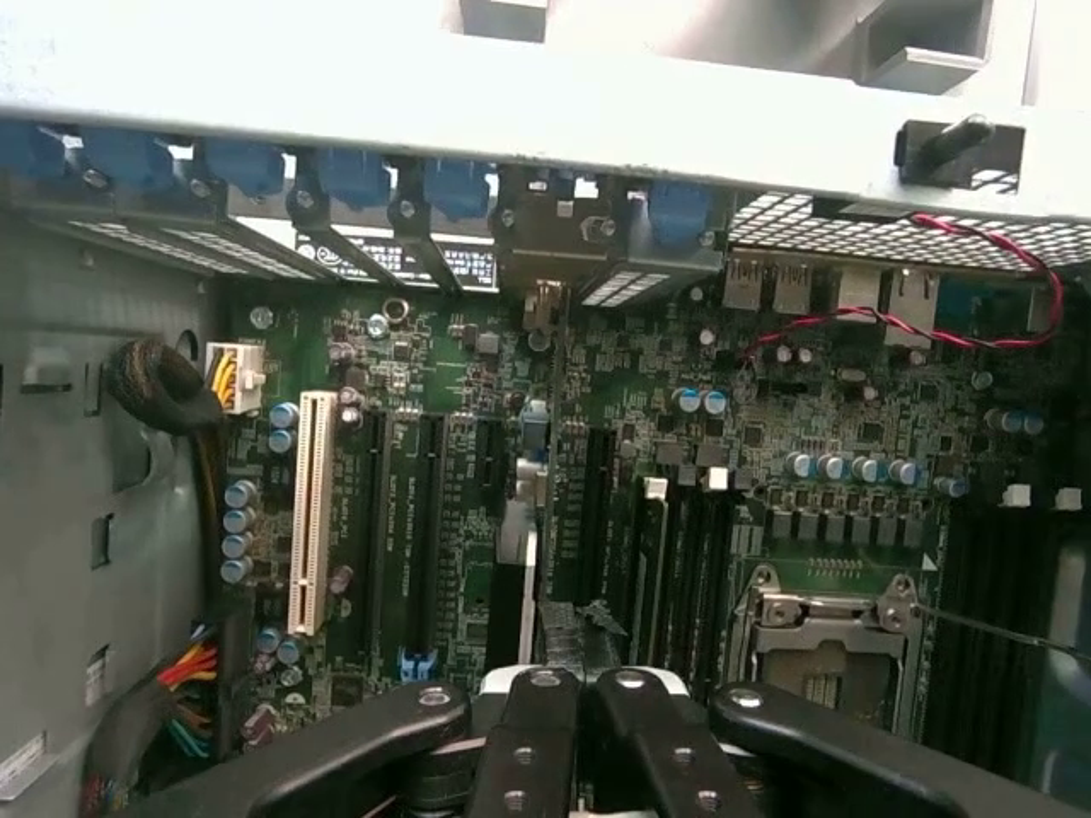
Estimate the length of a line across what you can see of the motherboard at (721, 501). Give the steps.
Actual span ≈ 28.6 cm
Opposite edges: (231, 509), (1020, 497)
Span in pixels = √((1020 − 231)² + (509 − 497)²) = 789 px
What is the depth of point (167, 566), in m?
0.221
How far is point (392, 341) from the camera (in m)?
0.244
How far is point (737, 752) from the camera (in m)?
0.097
